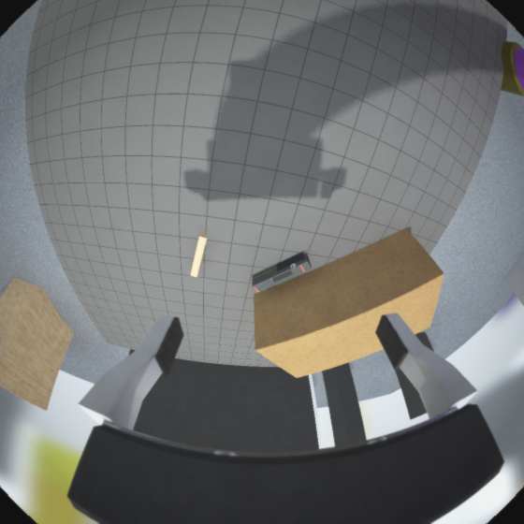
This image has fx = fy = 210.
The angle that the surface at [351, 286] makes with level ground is 90 deg.
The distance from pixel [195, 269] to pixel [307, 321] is 14.7 cm.
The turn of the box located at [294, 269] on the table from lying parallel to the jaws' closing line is 30 deg.
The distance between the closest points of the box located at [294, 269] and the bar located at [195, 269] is 6.8 cm.
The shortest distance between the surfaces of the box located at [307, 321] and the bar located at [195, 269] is 8.4 cm.
